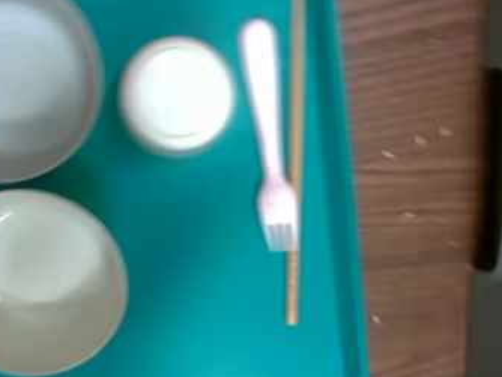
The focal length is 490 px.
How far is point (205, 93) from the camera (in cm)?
25.0
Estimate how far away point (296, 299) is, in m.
0.371
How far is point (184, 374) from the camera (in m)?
0.375
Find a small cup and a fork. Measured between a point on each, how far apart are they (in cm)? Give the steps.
Small cup: pixel (176, 92), depth ~ 24.7 cm
Fork: pixel (257, 35), depth ~ 31.6 cm
Gap in the image plane ~ 7.3 cm
Depth gap = 31.6 - 24.7 = 6.9 cm
Straight-line distance = sqrt(gap in the image plane**2 + depth gap**2) = sqrt(7.3**2 + 6.9**2) = 10.0 cm
